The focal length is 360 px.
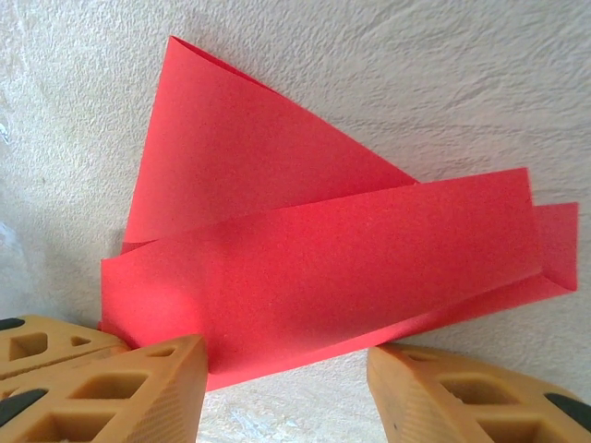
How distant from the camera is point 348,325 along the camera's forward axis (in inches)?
3.05

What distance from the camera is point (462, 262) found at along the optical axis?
2.51 inches

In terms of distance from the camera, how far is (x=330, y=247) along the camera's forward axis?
0.072 metres

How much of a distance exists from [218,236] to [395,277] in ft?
0.130

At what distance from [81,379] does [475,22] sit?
0.291 feet

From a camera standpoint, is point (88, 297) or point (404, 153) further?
point (88, 297)

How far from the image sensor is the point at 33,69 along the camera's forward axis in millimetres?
80

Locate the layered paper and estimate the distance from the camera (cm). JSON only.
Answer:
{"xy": [305, 267], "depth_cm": 7.6}

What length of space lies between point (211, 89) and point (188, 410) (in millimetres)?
67

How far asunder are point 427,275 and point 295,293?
28mm

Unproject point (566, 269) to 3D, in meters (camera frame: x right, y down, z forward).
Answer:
(0.047, 0.009, 0.062)

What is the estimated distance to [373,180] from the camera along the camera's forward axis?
0.066 metres

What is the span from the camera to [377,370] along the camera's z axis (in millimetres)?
89

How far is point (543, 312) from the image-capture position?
0.068 m

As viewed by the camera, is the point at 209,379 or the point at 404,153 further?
the point at 209,379

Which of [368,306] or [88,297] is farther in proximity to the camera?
[88,297]

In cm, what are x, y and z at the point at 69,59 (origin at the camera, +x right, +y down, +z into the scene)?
(-4.7, -3.4, 7.6)

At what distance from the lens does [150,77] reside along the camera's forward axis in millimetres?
71
